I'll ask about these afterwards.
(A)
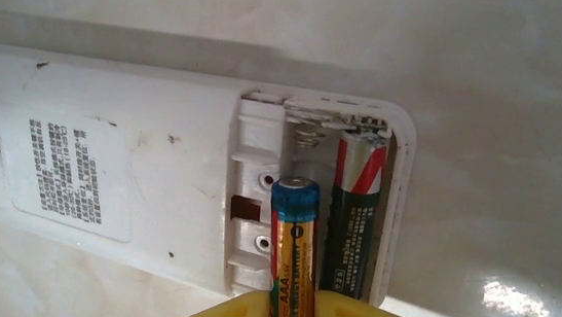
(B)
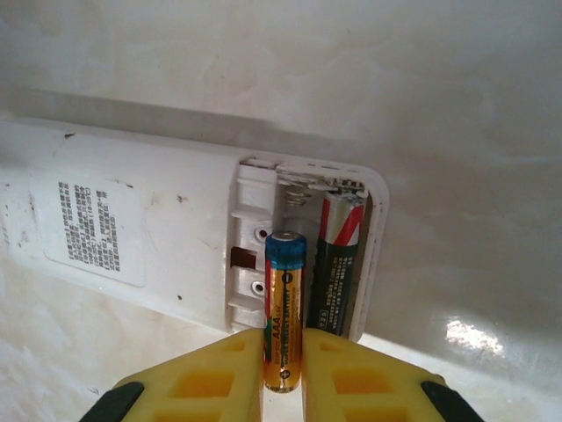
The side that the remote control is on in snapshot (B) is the left.
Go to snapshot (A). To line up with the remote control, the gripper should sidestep left.
